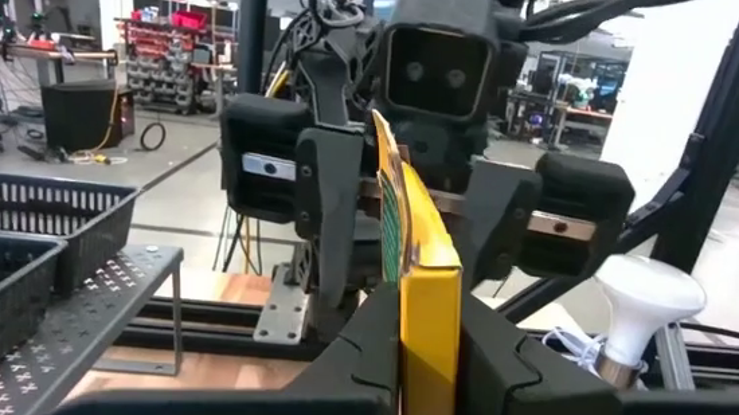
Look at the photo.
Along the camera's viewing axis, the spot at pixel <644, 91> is 3.40 metres out.
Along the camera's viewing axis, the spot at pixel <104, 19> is 4.28 metres out.
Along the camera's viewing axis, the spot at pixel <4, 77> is 3.75 metres out.
